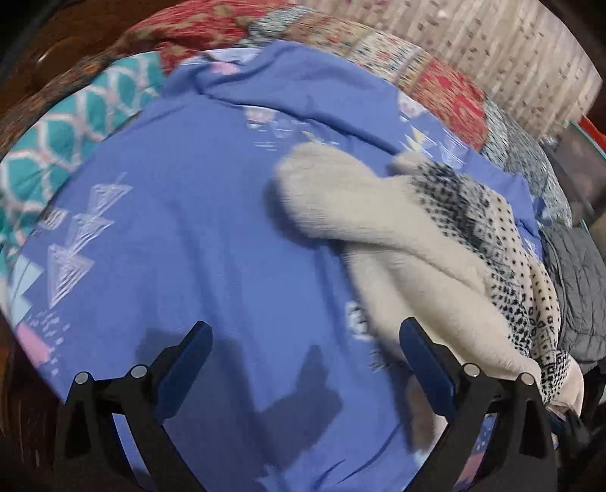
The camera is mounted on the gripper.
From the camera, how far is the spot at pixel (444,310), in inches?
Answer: 7.7in
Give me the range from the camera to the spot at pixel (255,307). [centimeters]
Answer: 21.0cm
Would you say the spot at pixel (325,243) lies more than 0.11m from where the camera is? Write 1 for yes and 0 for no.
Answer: 1
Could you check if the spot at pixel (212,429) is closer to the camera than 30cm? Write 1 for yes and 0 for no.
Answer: 1
